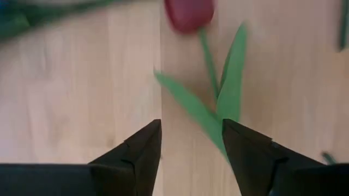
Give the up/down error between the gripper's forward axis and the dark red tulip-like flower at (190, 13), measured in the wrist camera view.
0.071 meters up.
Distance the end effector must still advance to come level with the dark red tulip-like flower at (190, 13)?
0.046 meters.
